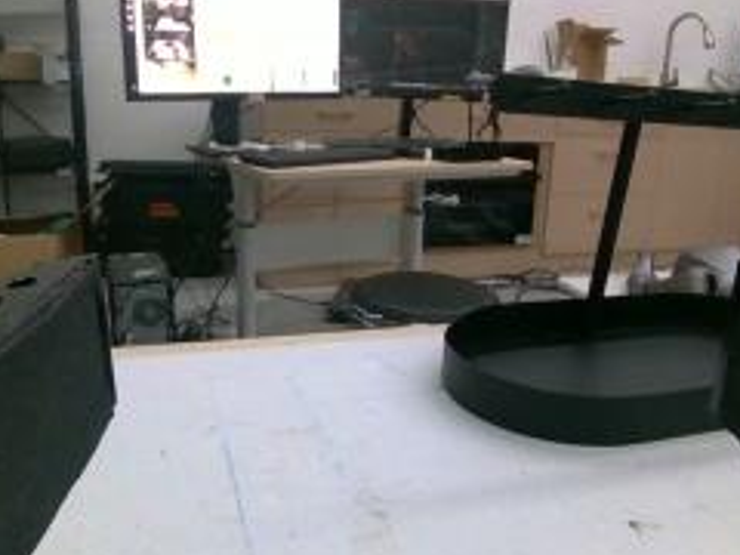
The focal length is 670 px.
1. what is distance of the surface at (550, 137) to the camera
298 cm
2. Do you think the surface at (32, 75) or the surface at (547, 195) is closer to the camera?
the surface at (32, 75)
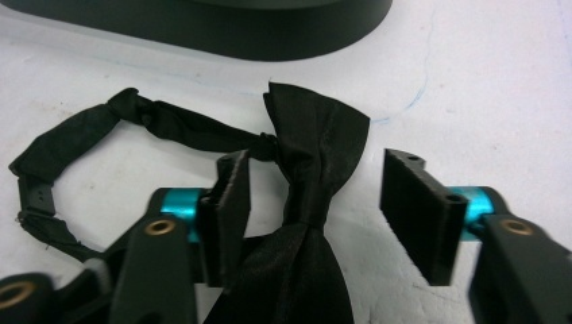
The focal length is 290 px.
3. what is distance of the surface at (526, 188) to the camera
12 cm
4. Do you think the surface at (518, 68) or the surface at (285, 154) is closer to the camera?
the surface at (285, 154)
